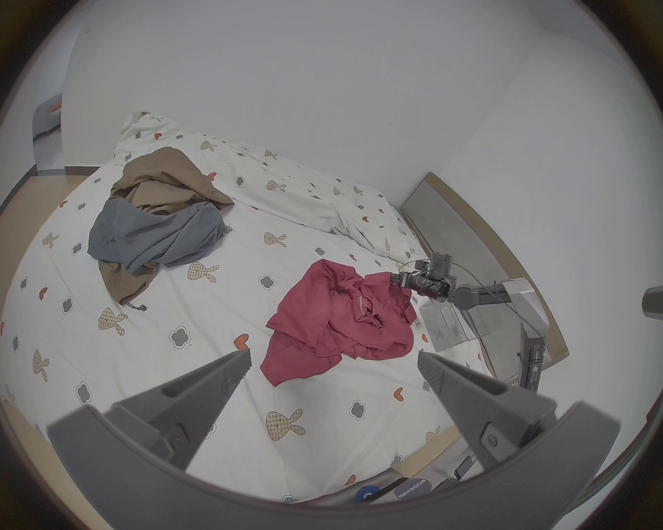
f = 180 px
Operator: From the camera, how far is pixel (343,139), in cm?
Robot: About 96.4 centimeters from the camera.
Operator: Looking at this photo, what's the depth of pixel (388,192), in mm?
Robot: Approximately 1343 millimeters.
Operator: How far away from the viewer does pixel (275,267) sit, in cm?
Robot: Looks like 53.1 centimeters.
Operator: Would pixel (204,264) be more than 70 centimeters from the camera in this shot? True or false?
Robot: false
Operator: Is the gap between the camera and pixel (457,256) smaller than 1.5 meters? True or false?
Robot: true
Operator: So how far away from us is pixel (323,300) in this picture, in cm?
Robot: 48.0 centimeters.
